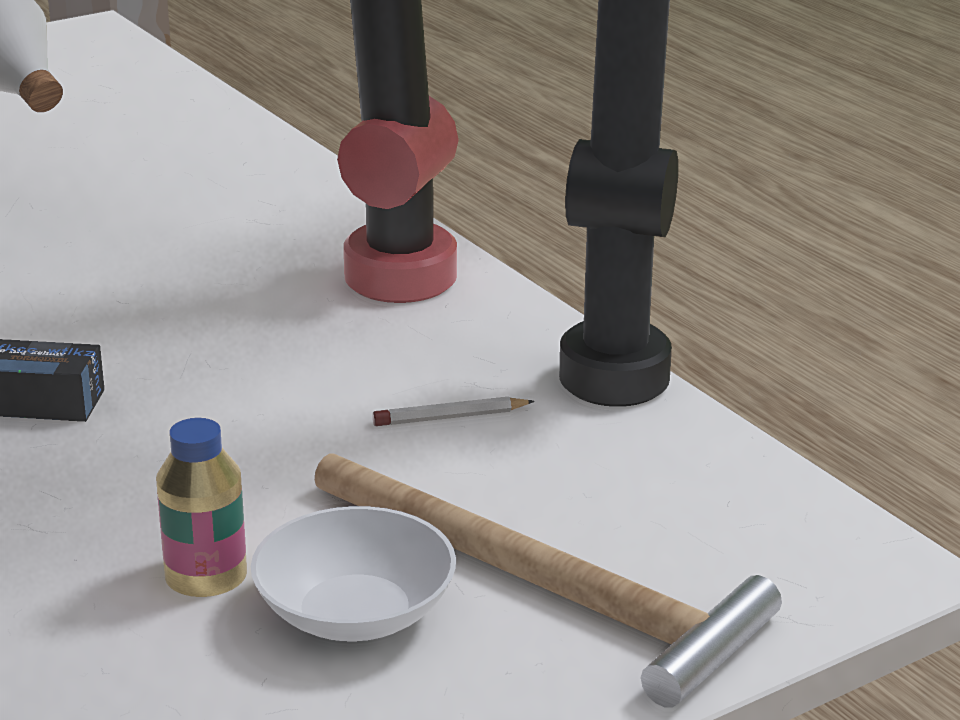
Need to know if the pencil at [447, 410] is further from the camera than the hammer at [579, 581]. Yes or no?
yes
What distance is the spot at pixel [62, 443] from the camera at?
133 cm
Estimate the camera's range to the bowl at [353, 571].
118 cm
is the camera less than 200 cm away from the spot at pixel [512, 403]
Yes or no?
yes
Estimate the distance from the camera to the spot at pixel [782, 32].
415 cm
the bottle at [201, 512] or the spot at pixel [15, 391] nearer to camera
the bottle at [201, 512]
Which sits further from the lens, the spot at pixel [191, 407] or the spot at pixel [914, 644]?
the spot at pixel [191, 407]
